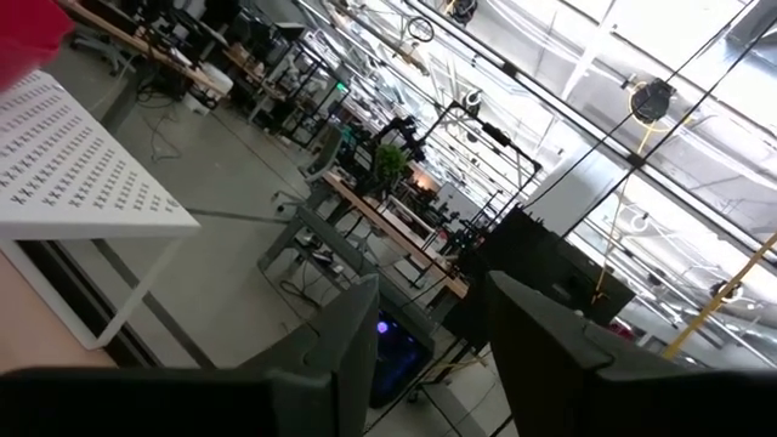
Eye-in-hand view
Left of the end effector or right of it, where's the white perforated board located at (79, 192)?
left

Would the white perforated board remain out ahead of the end effector after it moves 10 inches forward? (Y/N)
N

